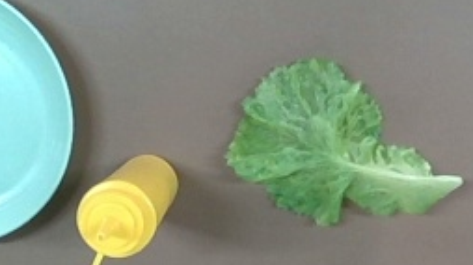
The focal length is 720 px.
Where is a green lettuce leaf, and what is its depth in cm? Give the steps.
Pixel: (306, 140)
Edge pixels: (256, 89), (389, 214)
Size in pixels = sqrt((389 - 256)^2 + (214 - 89)^2) = 183 px
True size: about 14.0 cm
Depth = focal length * true size / size in pixels = 720 * 14.0 / 183 = 55.1 cm
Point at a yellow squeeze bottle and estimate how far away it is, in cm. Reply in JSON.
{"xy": [120, 213], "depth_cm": 42.5}
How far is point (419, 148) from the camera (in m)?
0.56
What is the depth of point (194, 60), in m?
0.55
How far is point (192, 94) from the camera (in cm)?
55.9
